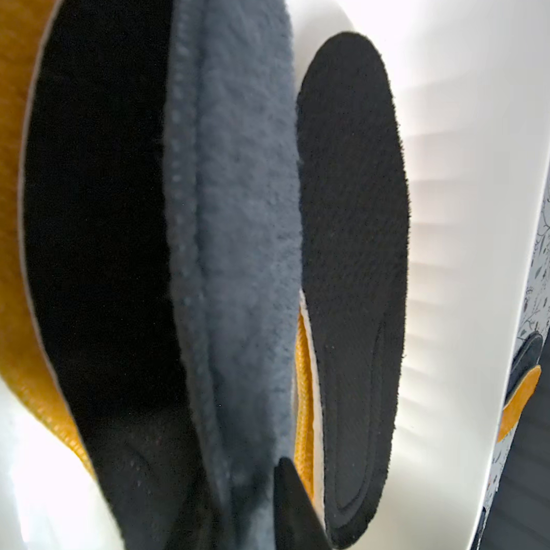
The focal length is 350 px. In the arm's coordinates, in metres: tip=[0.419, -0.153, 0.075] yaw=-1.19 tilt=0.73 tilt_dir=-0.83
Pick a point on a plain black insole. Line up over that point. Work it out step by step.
Plain black insole: at (353, 185)
Going straight down, the gripper lands at: (244, 477)
Error right in the image ≈ 0.080 m
Error up in the image ≈ 0.073 m
Image right, in the arm's axes = (cos(yaw), sin(yaw)) = (cos(-1.19), sin(-1.19)) = (0.372, -0.928)
Image up, in the arm's axes = (-sin(yaw), cos(yaw)) = (0.928, 0.372)
Move = error right × image right + error up × image up = 0.080 × (0.372, -0.928) + 0.073 × (0.928, 0.372) = (0.098, -0.047) m
New position = tip + move = (0.419, -0.153) + (0.098, -0.047) = (0.517, -0.200) m
Distance to move = √(0.098² + (-0.047)²) = 0.109 m
Lined up before the move (within 0.02 m)? 0.109 ≥ 0.02, so no
